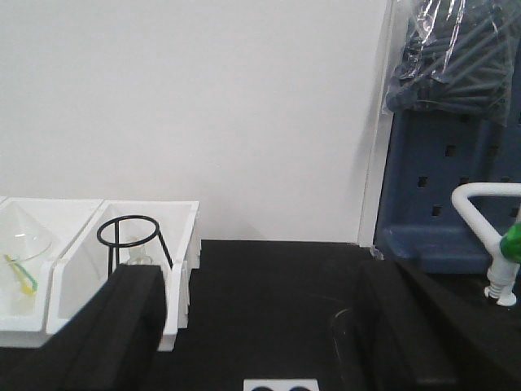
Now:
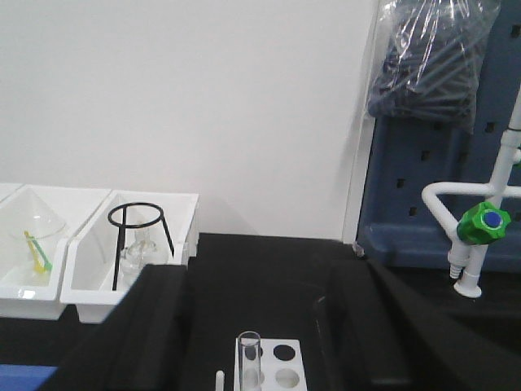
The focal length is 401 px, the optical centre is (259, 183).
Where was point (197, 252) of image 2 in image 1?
[200, 264]
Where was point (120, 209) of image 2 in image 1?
[112, 224]
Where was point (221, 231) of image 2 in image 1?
[225, 238]
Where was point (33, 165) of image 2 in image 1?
[20, 173]
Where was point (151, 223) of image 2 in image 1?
[146, 240]
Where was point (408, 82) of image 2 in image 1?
[433, 71]
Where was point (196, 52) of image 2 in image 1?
[191, 43]
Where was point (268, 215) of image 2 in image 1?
[276, 219]
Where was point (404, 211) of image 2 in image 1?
[426, 211]
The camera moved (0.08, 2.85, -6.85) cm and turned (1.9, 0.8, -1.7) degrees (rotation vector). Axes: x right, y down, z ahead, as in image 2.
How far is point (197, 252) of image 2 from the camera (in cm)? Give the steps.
In image 1: (200, 264)
Lens distortion: small
With the camera's turn undone = (200, 264) rotated by (-1.9, -0.8, 1.7) degrees = (191, 276)
Disparity in y = 276 − 252 = 24 px
Pixels from centre = 276 − 183 = 93 px
Depth = (focal length × move down − pixels from centre × move ahead) ÷ disparity = (401 × 2.85 − 93 × (-6.85)) ÷ 24 = (1142.85 − (-637.05)) ÷ 24 = 1779.9 ÷ 24 = 74.2 cm
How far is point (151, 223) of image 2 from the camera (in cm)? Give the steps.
In image 1: (146, 240)
Lens distortion: small
With the camera's turn undone = (146, 240) rotated by (-1.9, -0.8, 1.7) degrees = (137, 250)
Disparity in y = 250 − 223 = 27 px
Pixels from centre = 250 − 183 = 67 px
Depth = (focal length × move down − pixels from centre × move ahead) ÷ disparity = (401 × 2.85 − 67 × (-6.85)) ÷ 27 = (1142.85 − (-458.95)) ÷ 27 = 1601.8 ÷ 27 = 59.3 cm
